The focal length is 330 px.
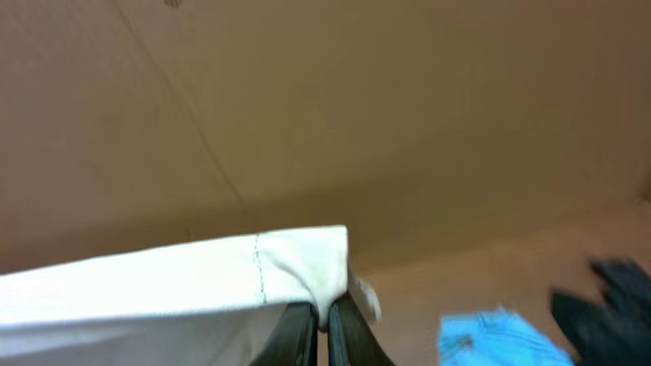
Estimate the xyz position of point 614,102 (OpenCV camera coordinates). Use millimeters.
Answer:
(400, -109, 448)

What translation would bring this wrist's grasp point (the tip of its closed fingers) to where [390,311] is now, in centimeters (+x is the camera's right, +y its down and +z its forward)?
(12.0, 19.6, 48.8)

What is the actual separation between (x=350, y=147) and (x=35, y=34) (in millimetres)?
347

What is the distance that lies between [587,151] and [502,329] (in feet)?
0.993

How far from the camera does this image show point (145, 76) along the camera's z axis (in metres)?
0.344

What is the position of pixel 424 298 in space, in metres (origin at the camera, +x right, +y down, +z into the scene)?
(0.181, 0.207, 0.583)

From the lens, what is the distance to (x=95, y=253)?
0.510m

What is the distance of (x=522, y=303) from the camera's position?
0.532 m

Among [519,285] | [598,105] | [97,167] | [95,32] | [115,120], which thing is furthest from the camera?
[519,285]

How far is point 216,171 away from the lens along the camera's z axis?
43.7 cm

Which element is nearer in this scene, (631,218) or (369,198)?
(369,198)

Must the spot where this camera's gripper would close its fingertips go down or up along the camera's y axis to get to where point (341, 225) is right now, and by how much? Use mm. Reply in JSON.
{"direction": "down", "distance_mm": 36}

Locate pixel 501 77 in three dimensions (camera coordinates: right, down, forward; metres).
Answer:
(0.219, -0.127, 0.401)

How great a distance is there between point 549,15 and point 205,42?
0.370m

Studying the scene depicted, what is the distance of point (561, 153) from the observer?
0.499 metres

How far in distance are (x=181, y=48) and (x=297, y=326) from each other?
34.0 centimetres

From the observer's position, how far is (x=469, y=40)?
14.37 inches

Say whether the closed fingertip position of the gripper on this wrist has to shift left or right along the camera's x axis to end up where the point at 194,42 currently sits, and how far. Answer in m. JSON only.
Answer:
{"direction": "left", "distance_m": 0.128}

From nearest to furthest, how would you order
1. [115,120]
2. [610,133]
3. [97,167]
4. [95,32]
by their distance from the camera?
[95,32] < [115,120] < [97,167] < [610,133]

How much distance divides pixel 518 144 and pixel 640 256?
0.976 ft

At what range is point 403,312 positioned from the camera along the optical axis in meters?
0.575

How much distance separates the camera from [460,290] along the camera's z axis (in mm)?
576

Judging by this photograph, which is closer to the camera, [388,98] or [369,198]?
[388,98]

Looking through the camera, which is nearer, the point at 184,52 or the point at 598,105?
the point at 184,52

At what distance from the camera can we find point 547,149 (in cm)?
49.1

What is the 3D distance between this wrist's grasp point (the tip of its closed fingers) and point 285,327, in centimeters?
2.9

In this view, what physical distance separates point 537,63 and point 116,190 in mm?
557
